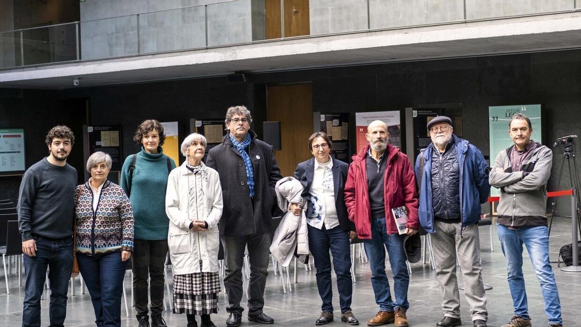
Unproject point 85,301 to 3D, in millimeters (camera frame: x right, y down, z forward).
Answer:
(-2206, 1483, 7969)

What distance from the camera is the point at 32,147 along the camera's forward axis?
21672 millimetres

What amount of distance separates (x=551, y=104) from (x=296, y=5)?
574 centimetres

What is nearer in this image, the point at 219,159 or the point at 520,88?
the point at 219,159

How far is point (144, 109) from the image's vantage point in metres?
21.0

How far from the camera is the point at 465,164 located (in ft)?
19.8

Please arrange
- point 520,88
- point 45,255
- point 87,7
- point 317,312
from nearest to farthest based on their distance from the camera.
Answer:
point 45,255
point 317,312
point 520,88
point 87,7

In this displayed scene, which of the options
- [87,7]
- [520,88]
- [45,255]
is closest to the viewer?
[45,255]

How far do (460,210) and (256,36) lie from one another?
10568 mm

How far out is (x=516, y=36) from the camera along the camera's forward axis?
1295cm

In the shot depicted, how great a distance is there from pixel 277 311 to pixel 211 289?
1.16m

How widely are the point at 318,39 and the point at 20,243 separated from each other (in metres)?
8.20

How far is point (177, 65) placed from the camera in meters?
16.9

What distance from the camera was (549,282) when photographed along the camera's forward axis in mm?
5820

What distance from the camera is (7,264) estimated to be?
10766 mm

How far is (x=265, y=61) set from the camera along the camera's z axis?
54.1 ft

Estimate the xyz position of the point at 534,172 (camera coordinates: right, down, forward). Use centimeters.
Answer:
(192, 7, 579)

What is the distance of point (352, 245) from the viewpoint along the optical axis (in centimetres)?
1008

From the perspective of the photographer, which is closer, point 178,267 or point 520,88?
point 178,267

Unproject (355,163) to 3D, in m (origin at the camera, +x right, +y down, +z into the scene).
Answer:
(0.57, 0.00, 6.41)

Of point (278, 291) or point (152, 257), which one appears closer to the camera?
point (152, 257)

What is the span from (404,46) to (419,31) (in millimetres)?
485

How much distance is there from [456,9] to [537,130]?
3.04 m
